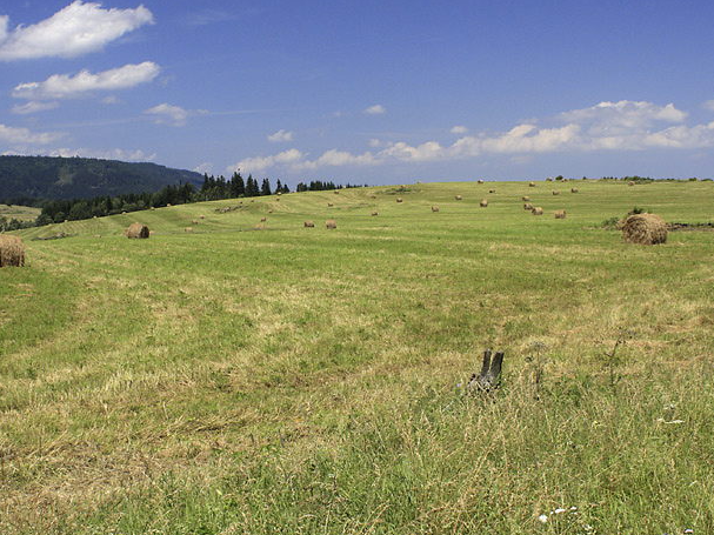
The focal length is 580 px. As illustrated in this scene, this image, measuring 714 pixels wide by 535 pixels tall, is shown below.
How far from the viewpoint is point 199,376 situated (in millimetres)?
11200

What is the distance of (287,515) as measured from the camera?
4741mm

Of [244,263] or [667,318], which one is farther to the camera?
[244,263]

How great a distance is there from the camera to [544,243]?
3461cm

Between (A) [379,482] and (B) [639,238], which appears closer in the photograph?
(A) [379,482]

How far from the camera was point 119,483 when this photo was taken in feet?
21.1

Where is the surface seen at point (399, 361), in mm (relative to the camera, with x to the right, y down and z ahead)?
(896, 2051, 12394)

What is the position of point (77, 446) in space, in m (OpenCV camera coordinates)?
(-3.97, 2.54, 7.86)

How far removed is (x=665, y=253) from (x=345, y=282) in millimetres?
16904

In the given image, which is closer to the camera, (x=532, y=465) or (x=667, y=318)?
(x=532, y=465)

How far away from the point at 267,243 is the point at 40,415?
31488mm

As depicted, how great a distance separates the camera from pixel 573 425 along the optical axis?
6.52m

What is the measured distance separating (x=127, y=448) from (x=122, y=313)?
11.0 meters

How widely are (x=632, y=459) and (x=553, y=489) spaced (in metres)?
1.00

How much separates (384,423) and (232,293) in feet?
49.0

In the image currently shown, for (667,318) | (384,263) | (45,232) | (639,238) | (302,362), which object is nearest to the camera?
(302,362)

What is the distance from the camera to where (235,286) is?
22.8 meters

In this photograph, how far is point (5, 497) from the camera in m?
6.27

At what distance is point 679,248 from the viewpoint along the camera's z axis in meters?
31.0

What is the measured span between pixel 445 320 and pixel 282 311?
508cm

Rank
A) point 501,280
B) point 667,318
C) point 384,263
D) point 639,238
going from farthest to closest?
point 639,238 > point 384,263 > point 501,280 > point 667,318

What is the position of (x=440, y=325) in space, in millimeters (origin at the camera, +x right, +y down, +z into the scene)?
(2264, 1614, 15886)

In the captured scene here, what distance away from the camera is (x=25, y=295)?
20.2m
